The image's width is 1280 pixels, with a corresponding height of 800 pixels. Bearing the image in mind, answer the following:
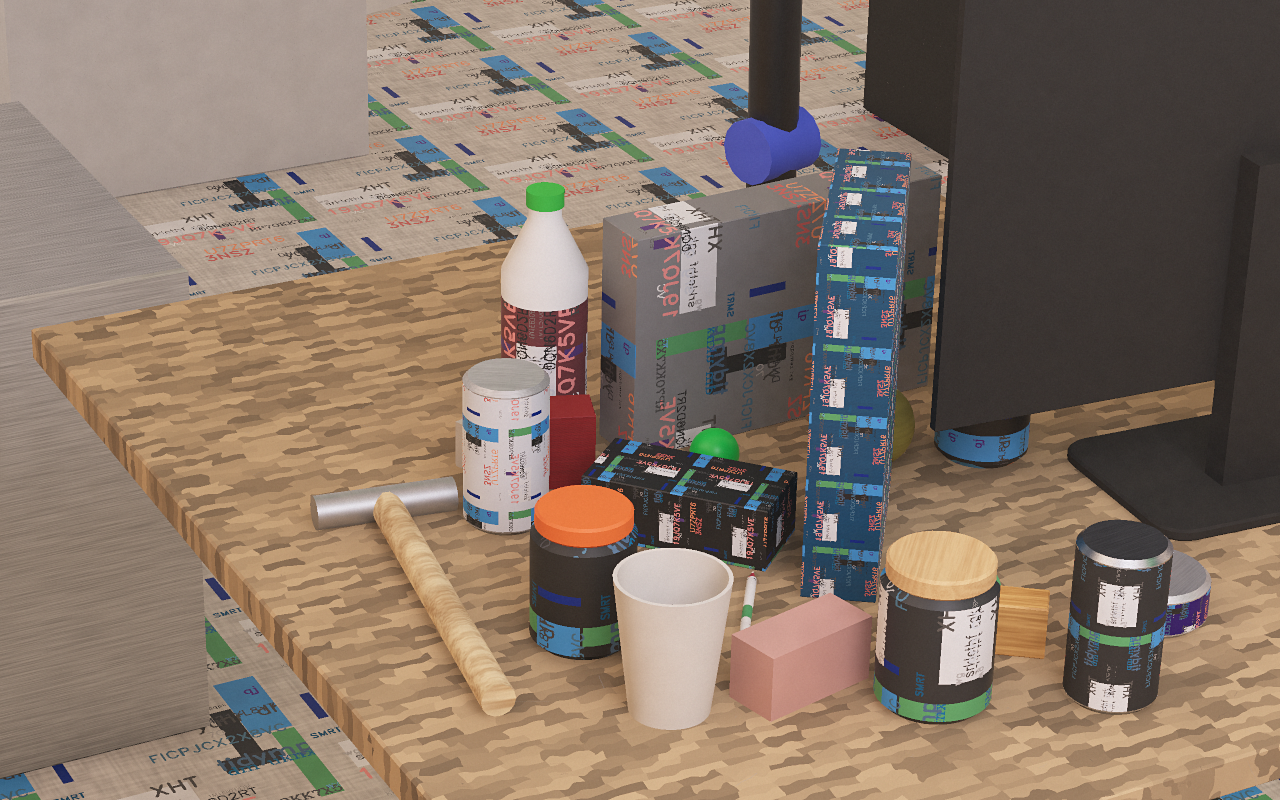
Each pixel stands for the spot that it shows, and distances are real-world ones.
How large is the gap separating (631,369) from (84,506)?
1.06 m

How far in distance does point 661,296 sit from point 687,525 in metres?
0.20

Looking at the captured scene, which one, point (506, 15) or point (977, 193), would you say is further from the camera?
point (506, 15)

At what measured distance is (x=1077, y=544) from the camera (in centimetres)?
208.5

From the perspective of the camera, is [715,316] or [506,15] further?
[506,15]

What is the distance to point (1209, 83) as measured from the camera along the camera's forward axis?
7.439 ft

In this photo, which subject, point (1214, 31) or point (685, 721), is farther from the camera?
point (1214, 31)

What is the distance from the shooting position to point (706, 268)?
7.893 ft

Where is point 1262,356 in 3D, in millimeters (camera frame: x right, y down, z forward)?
(481, -34, 2364)

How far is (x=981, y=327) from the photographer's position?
227.4cm

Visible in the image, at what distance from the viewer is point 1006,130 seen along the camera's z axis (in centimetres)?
221.0

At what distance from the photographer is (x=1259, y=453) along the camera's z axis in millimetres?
2405

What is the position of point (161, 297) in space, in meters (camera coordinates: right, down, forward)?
(-0.506, -0.108, 3.231)

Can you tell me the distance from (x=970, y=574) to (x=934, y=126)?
3154 millimetres

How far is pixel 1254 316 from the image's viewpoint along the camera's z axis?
234.4cm

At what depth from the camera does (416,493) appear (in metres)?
2.34

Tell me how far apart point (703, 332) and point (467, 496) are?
0.24 meters
